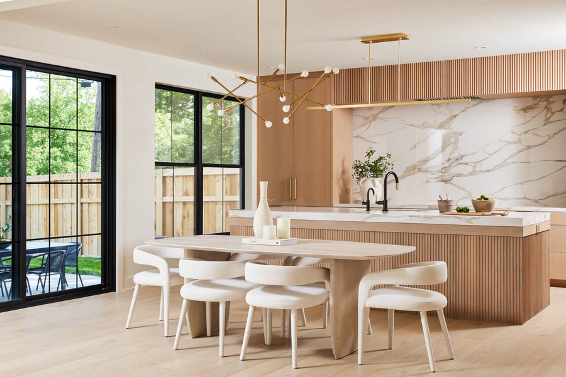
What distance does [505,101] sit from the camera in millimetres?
6914

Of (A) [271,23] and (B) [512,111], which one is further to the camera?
(B) [512,111]

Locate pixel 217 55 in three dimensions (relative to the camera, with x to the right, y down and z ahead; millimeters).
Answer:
(-703, -1422, 6508)

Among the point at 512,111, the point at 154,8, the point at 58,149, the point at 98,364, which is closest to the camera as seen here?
the point at 98,364

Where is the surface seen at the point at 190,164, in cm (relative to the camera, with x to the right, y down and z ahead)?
(-107, -27, 704)

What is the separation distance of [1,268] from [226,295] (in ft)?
8.13

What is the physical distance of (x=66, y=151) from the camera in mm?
5727

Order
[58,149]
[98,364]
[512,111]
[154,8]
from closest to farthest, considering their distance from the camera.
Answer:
[98,364]
[154,8]
[58,149]
[512,111]

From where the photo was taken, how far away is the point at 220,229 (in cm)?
750

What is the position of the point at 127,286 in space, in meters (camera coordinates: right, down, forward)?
(-1.58, 0.99, 6.19)

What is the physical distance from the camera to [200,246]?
13.1ft

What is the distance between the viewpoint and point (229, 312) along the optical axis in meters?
5.04

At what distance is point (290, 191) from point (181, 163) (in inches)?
57.0

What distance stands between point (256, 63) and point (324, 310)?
3412mm

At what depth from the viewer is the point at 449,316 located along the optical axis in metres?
4.86

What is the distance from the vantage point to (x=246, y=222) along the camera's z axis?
5.82 metres

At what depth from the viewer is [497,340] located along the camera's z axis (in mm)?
4152

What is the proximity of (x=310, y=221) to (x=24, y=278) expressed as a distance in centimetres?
254

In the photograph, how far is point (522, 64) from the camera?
6.39m

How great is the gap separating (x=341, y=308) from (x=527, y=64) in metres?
4.01

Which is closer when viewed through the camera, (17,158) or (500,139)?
(17,158)

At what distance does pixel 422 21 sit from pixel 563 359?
2.84 meters

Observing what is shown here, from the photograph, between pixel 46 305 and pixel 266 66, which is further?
pixel 266 66
